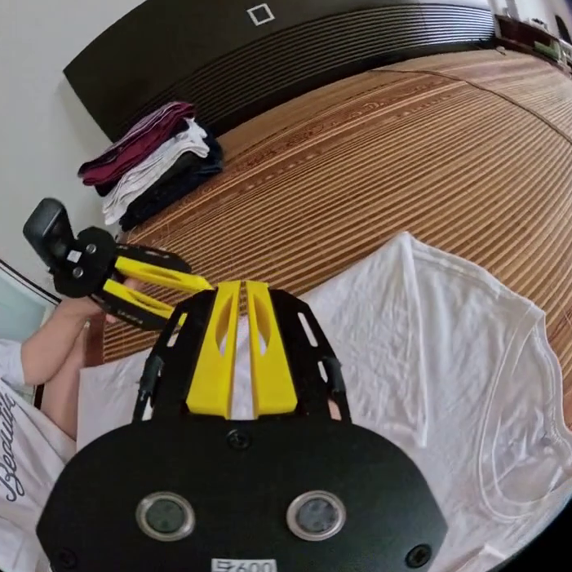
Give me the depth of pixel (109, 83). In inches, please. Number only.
22.8

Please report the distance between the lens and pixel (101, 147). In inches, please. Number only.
30.8

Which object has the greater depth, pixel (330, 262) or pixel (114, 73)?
pixel (114, 73)

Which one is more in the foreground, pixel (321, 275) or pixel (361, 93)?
pixel (321, 275)

